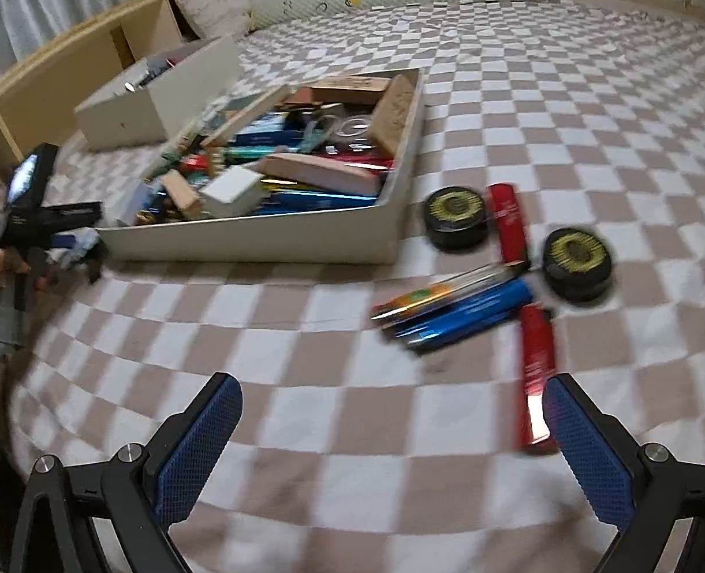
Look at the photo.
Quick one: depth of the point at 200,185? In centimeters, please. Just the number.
29.7
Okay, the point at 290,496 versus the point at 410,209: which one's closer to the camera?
point at 290,496
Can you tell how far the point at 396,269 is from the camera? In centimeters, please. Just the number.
23.2
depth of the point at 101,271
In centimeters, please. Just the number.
32.3
